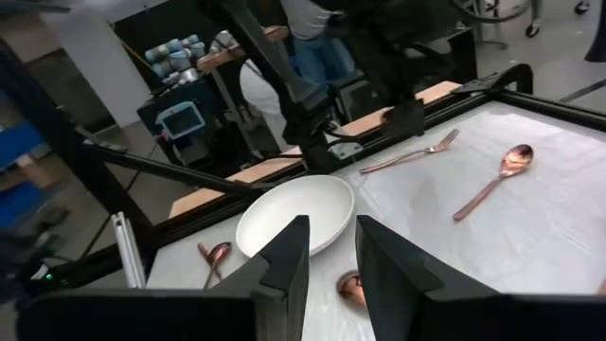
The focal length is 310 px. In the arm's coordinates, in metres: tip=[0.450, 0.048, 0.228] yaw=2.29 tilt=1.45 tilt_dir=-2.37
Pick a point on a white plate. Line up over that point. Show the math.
White plate: pixel (285, 205)
Spot straight below the gripper: below the picture
Offset right in the picture ~ -0.135 m
Offset up in the picture ~ 0.357 m
Picture right, in the arm's axes = (cos(yaw), sin(yaw)) = (cos(2.29), sin(2.29)) = (-0.659, 0.752)
Picture up, in the arm's axes = (-sin(yaw), cos(yaw)) = (-0.752, -0.659)
Move = offset right * picture right + offset up * picture up = -0.135 * (-0.659, 0.752) + 0.357 * (-0.752, -0.659) = (-0.179, -0.337) m
New position = tip + move = (0.450, 0.048) + (-0.179, -0.337) = (0.271, -0.289) m
Distance to move = sqrt((-0.179)**2 + (-0.337)**2) = 0.382 m
Lined up already (within 0.02 m)? 0.382 >= 0.02, so no
